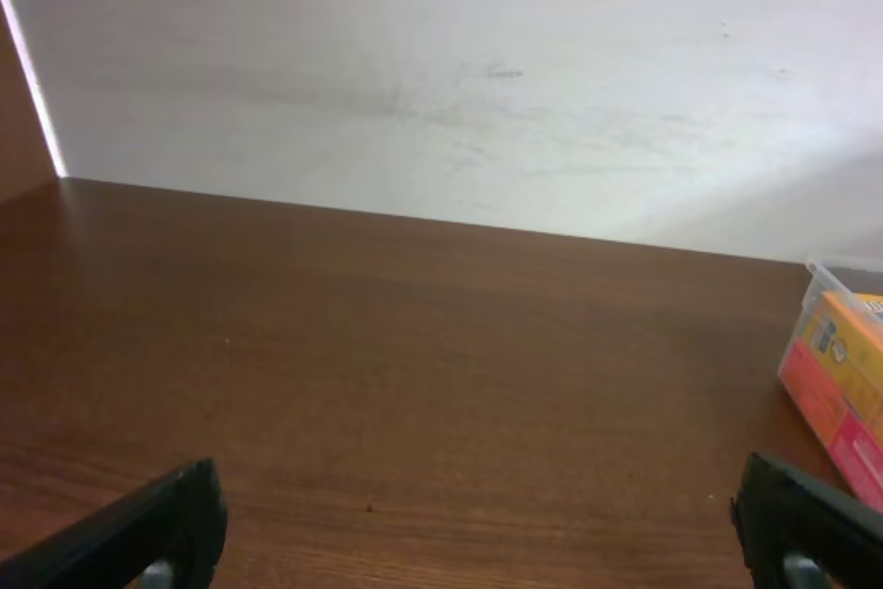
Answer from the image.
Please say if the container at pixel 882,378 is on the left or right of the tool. right
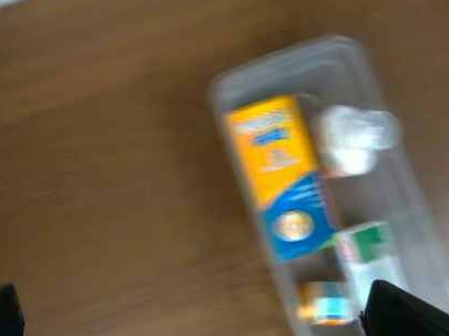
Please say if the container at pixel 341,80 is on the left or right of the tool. right
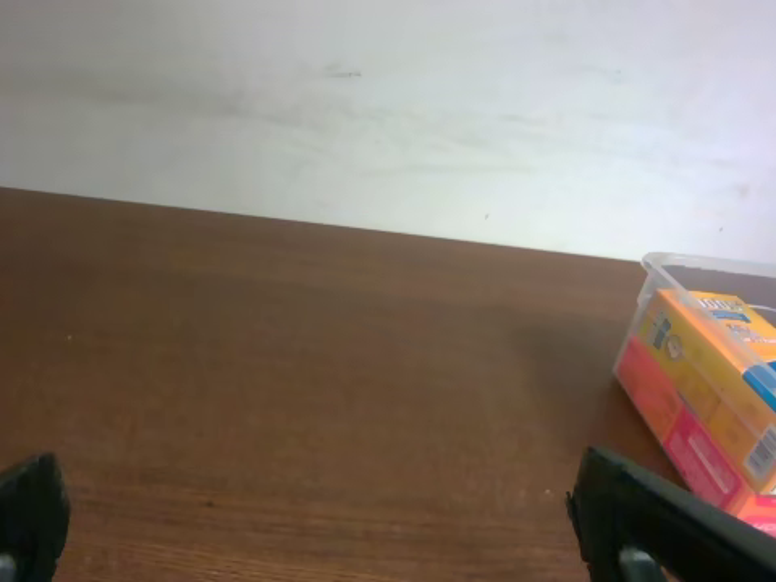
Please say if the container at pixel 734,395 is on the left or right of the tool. right
